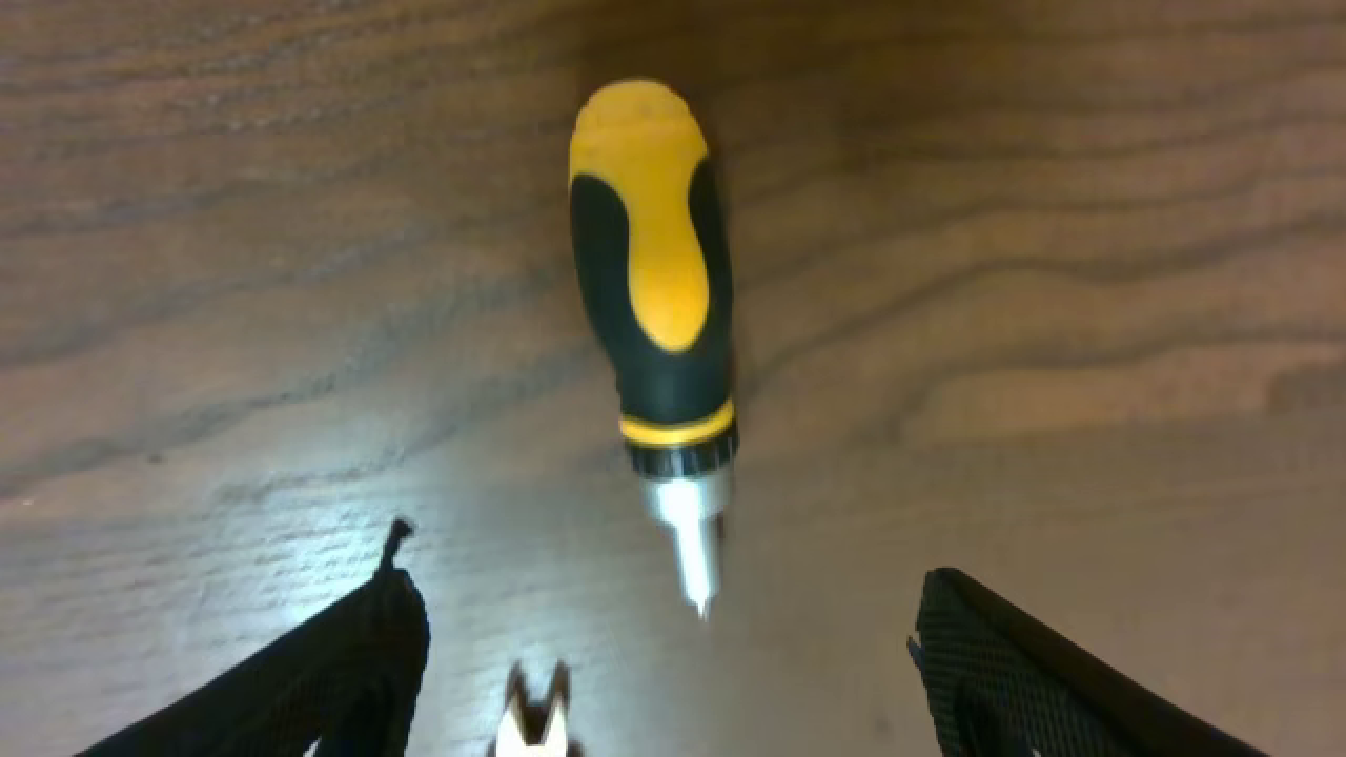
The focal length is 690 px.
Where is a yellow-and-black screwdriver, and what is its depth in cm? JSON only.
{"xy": [646, 221], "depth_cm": 11.9}
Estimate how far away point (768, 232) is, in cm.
15.2
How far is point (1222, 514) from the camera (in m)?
0.187
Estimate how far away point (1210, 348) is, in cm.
17.4
